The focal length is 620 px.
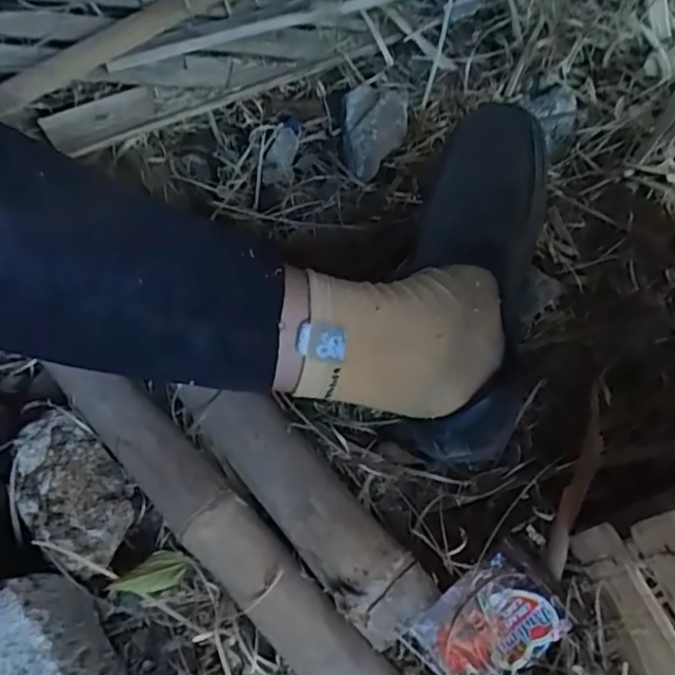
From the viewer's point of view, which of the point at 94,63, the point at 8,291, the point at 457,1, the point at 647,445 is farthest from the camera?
the point at 457,1

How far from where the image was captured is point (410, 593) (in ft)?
1.243

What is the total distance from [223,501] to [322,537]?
0.072 meters

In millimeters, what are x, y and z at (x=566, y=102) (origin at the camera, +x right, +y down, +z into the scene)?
(216, -222, 582)

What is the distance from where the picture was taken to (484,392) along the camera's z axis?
0.404m

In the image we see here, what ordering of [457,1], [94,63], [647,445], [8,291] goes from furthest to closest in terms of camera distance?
[457,1], [94,63], [647,445], [8,291]

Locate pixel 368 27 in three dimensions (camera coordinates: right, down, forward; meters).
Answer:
(0.030, -0.300, 0.598)

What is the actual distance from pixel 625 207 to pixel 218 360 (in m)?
0.382

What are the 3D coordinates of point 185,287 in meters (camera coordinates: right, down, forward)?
(-0.088, -0.029, 0.355)

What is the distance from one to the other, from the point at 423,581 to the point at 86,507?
0.757 ft

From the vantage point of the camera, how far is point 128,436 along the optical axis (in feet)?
1.399

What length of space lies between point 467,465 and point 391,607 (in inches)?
5.20

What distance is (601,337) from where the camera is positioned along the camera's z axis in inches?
19.60

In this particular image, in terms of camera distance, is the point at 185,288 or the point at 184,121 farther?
the point at 184,121

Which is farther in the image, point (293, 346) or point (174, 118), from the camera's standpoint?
point (174, 118)

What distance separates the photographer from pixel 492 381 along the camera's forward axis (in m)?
0.407

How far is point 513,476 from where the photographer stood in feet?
1.488

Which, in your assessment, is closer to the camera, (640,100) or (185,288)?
(185,288)

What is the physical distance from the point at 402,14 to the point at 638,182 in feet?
0.913

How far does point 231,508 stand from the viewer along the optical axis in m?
0.414

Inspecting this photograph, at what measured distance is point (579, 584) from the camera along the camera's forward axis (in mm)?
406

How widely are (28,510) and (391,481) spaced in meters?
0.254

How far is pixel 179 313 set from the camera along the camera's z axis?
350mm
